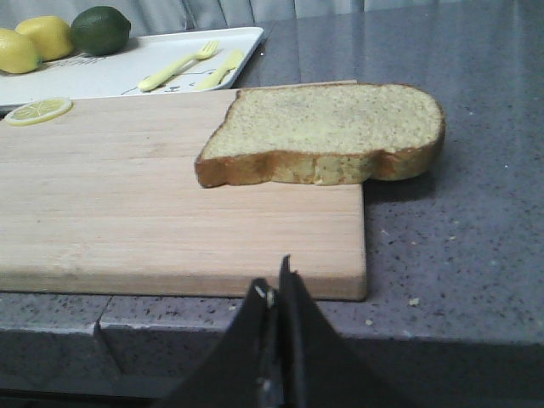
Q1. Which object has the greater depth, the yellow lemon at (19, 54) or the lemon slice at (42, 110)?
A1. the yellow lemon

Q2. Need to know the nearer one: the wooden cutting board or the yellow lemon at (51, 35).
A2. the wooden cutting board

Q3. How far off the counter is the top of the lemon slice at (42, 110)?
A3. 21 mm

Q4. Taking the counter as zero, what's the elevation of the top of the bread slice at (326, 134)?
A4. 34 mm

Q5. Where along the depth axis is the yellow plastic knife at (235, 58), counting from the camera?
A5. 514 mm

